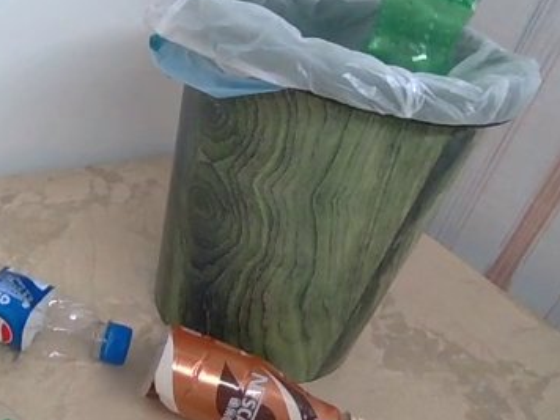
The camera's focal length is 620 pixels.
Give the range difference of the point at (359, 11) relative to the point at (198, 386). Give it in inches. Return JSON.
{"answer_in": 5.2}
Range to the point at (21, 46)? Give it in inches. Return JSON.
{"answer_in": 23.1}
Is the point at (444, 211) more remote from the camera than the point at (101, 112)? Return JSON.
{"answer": true}
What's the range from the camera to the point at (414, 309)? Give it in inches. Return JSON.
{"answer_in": 25.2}
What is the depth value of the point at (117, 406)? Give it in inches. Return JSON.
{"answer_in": 16.5}
